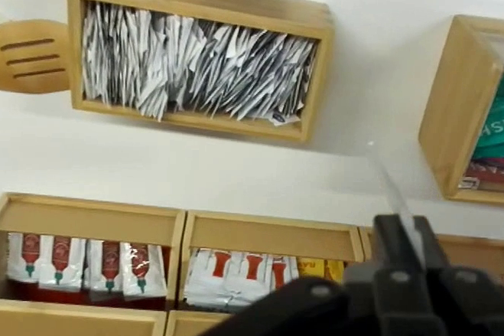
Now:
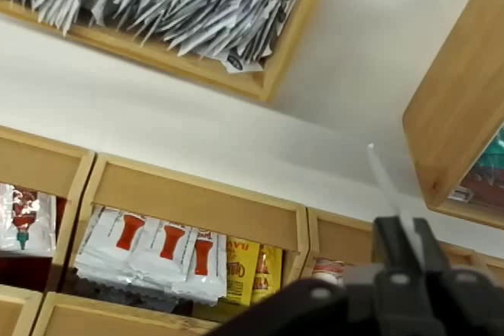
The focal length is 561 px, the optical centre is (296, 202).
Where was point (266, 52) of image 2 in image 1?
[299, 106]
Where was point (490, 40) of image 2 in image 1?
[464, 63]
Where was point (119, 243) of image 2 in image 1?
[215, 273]
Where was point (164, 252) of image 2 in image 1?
[249, 275]
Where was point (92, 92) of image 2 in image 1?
[177, 163]
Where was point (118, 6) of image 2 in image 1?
[192, 94]
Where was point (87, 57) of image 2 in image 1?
[176, 135]
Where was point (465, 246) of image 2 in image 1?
[502, 238]
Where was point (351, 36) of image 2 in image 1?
[363, 82]
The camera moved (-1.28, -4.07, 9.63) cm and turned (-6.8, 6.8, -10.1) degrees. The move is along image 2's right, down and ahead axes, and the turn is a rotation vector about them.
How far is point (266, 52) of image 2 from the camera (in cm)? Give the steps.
Same point in image 1: (299, 106)
Lens distortion: small
Corrected for the turn = (299, 106) rotated by (6.8, -6.8, 10.1) degrees = (255, 31)
Shift in y = 31 - 52 = -21 px
Pixels from centre = 31 - 202 = -171 px
Depth = (focal length × move down - pixels from centre × move ahead) / shift = (561 × (-4.07) - (-171) × 9.63) / (-21) = (-2283.27 - (-1646.73)) / (-21) = -636.54 / (-21) = 30.3 cm
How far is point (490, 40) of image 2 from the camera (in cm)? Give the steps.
Same point in image 1: (464, 63)
Lens distortion: small
Corrected for the turn = (464, 63) rotated by (6.8, -6.8, 10.1) degrees = (426, 22)
Shift in x = 426 - 490 = -64 px
Pixels from centre = 426 - 296 = 130 px
Depth = (focal length × move right - pixels from centre × move ahead) / shift = (561 × (-1.28) - 130 × 9.63) / (-64) = (-718.08 - 1251.9) / (-64) = -1969.98 / (-64) = 30.8 cm
